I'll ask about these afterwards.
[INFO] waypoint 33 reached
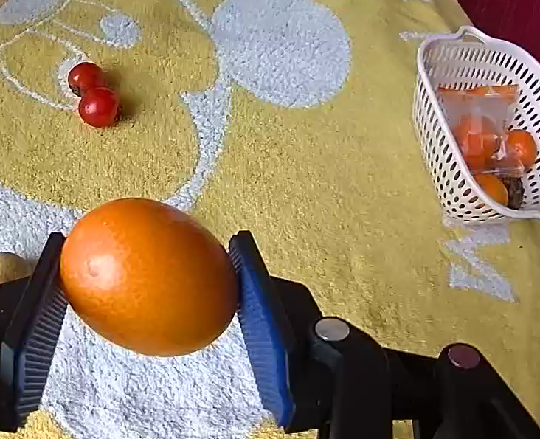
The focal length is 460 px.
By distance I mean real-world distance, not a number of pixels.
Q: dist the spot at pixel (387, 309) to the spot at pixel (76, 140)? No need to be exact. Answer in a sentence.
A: In the real scene, the spot at pixel (387, 309) and the spot at pixel (76, 140) are separated by 0.25 m, point to point.
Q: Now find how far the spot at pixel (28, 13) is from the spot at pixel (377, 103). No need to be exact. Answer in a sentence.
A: The actual distance between the spot at pixel (377, 103) and the spot at pixel (28, 13) is close to 0.32 m.
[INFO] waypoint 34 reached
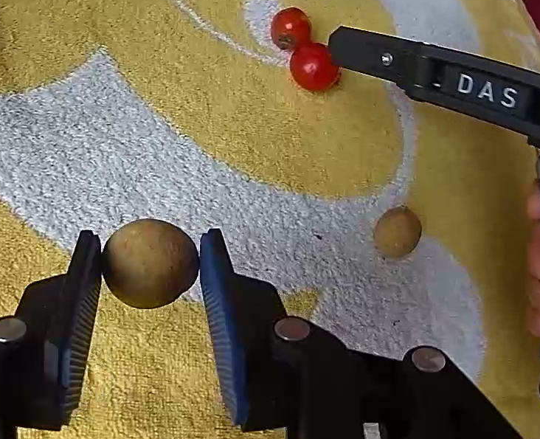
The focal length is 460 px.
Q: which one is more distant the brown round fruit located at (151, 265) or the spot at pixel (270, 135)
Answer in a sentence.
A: Of the brown round fruit located at (151, 265) and the spot at pixel (270, 135), the one with the larger depth is the spot at pixel (270, 135).
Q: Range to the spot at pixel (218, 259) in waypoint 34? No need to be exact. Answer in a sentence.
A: The spot at pixel (218, 259) in waypoint 34 is at a depth of 0.11 m.
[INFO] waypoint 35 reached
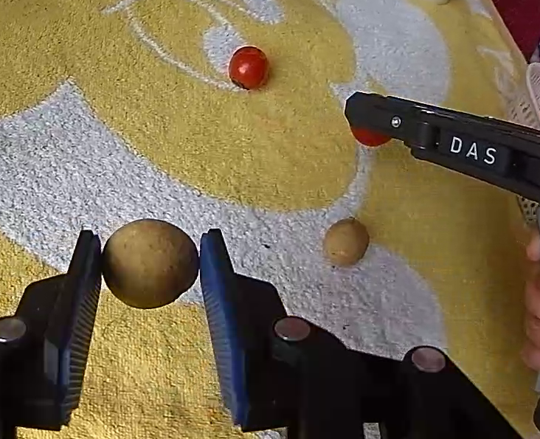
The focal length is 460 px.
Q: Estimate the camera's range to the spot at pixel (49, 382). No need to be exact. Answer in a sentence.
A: In this image, the depth of the spot at pixel (49, 382) is roughly 0.07 m.
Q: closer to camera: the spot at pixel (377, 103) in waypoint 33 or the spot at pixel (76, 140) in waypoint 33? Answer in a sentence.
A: The spot at pixel (377, 103) in waypoint 33 and the spot at pixel (76, 140) in waypoint 33 differ in depth, and the closer of them is the spot at pixel (76, 140) in waypoint 33.
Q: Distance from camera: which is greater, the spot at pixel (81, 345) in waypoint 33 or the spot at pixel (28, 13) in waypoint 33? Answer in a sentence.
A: Of the spot at pixel (81, 345) in waypoint 33 and the spot at pixel (28, 13) in waypoint 33, the one sitting further away is the spot at pixel (28, 13) in waypoint 33.
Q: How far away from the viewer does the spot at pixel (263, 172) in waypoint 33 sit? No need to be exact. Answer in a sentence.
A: From the lens, the spot at pixel (263, 172) in waypoint 33 is about 0.32 m away.
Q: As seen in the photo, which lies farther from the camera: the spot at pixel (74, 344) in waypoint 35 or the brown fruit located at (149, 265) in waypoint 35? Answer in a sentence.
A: Ranking the spot at pixel (74, 344) in waypoint 35 and the brown fruit located at (149, 265) in waypoint 35 by depth, the farther comes out as the brown fruit located at (149, 265) in waypoint 35.
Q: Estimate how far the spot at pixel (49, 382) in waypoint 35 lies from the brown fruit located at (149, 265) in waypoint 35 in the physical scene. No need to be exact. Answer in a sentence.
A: Taking depth into account, the brown fruit located at (149, 265) in waypoint 35 and the spot at pixel (49, 382) in waypoint 35 are 0.05 m apart.
